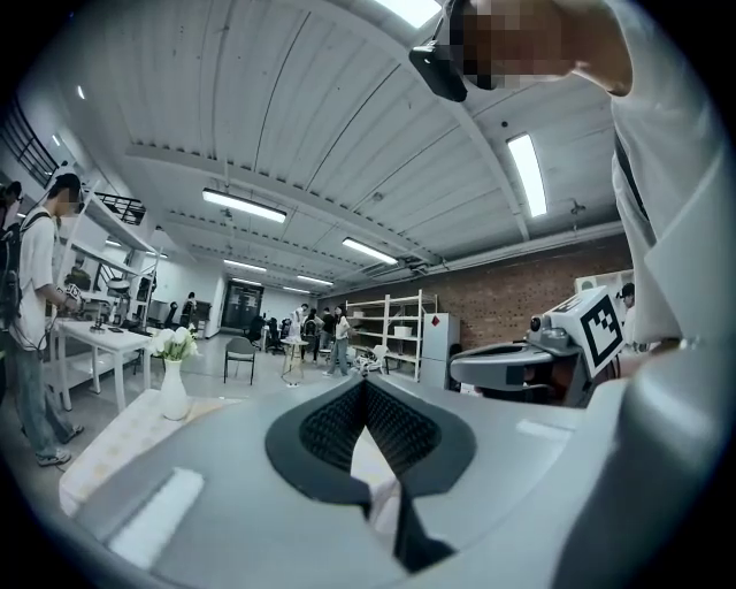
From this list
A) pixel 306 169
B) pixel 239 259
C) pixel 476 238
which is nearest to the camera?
pixel 306 169

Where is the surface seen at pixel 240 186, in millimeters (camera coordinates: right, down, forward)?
(-1695, -1451, 1937)

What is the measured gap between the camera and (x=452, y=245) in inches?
123.23

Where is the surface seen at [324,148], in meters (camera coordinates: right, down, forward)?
(-0.379, -1.492, 1.512)

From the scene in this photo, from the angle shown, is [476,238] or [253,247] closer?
[476,238]

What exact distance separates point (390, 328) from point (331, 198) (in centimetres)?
312.1

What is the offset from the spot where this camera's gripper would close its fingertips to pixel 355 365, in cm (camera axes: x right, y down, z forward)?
(-9.5, 133.7, 286.6)

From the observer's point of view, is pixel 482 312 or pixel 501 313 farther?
pixel 482 312

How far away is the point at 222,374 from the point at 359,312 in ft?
12.74

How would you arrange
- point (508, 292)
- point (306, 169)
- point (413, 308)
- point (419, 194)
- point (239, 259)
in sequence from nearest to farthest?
point (306, 169)
point (419, 194)
point (508, 292)
point (413, 308)
point (239, 259)

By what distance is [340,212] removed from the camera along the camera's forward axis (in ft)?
8.02

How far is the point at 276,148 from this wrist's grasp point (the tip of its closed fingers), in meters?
2.29

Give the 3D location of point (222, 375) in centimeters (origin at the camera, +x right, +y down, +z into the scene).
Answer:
(-241.1, 151.6, 234.1)

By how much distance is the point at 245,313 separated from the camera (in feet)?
16.89

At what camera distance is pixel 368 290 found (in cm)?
548.0

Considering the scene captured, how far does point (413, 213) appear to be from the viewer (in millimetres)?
2433

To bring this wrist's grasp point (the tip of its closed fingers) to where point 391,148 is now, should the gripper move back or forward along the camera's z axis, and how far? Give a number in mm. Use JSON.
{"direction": "forward", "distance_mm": 1353}

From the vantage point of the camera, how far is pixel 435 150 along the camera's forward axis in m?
1.38

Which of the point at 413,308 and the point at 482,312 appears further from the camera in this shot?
the point at 413,308

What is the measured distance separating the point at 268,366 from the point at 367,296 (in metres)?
3.41

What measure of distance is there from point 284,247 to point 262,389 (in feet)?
9.63

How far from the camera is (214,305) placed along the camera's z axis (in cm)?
448.8

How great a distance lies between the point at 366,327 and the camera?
16.478 feet

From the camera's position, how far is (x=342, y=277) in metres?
5.70

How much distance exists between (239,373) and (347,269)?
11.525 ft

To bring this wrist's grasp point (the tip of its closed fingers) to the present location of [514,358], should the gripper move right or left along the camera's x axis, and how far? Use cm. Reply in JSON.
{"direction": "right", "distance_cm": 13.9}

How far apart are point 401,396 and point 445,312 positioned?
12.545 ft
